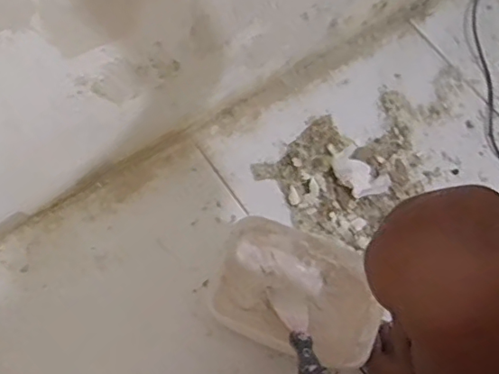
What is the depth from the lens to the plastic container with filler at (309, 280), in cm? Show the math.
Edges: (219, 267), (382, 322)
Physical span across the view ≈ 21.2 cm
Span in pixels = √((382 - 219)² + (322 - 267)²) = 172 px
Focal length ≈ 530 px
Distance from the camera = focal length × physical span / span in pixels = 530 × 21.2 / 172 = 65.3 cm
